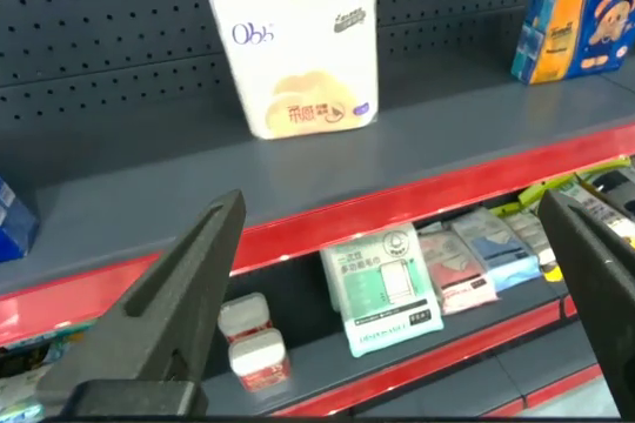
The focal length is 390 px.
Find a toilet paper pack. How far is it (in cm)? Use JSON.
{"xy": [300, 65], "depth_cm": 39.2}
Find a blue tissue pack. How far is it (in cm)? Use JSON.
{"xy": [574, 35], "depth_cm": 49.4}
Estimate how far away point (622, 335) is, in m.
0.095
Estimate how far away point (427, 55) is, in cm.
63.2
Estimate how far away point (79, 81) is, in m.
0.506
